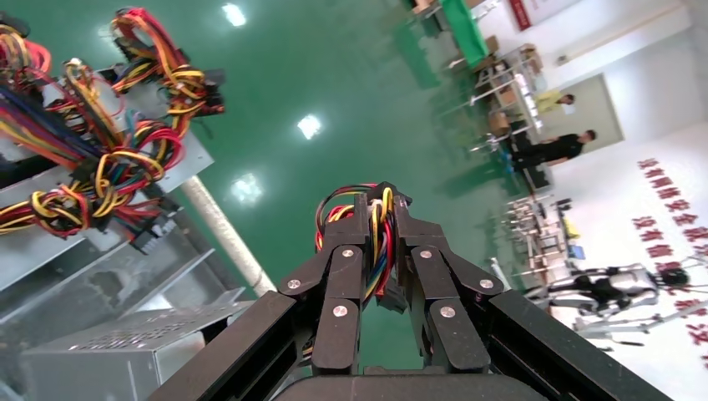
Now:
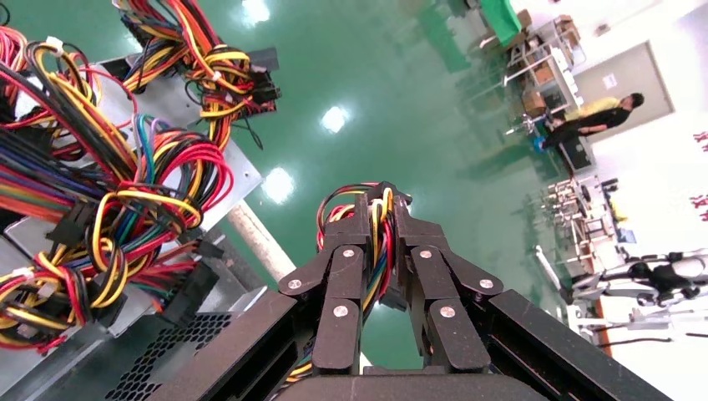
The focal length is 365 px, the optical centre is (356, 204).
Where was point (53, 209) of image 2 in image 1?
[72, 160]
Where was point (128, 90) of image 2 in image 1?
[116, 91]
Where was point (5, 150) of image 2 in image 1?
[46, 120]
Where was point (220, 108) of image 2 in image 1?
[182, 107]
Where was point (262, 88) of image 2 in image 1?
[212, 95]
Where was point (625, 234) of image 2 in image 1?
[575, 250]
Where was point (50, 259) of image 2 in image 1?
[70, 188]
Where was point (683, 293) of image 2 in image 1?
[617, 304]
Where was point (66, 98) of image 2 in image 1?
[82, 95]
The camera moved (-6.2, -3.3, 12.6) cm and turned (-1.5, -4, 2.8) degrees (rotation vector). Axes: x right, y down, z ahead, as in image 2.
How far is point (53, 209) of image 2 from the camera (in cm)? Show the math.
In image 1: (72, 160)
Lens distortion: small
Corrected for the turn = (72, 160) rotated by (1.5, 4, -2.8) degrees = (108, 165)
Disparity in x = 108 − 53 = 55 px
Pixels from centre = 108 − 356 = -248 px
Depth = (focal length × move right − pixels from centre × move ahead) / disparity = (365 × (-6.2) − (-248) × 12.6) / 55 = (-2263 − (-3124.8)) / 55 = 861.8 / 55 = 15.7 cm
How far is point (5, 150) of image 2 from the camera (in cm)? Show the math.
In image 1: (46, 120)
Lens distortion: small
Corrected for the turn = (46, 120) rotated by (1.5, 4, -2.8) degrees = (82, 129)
Disparity in x = 82 − 5 = 77 px
Pixels from centre = 82 − 356 = -274 px
Depth = (focal length × move right − pixels from centre × move ahead) / disparity = (365 × (-6.2) − (-274) × 12.6) / 77 = (-2263 − (-3452.4)) / 77 = 1189.4 / 77 = 15.4 cm
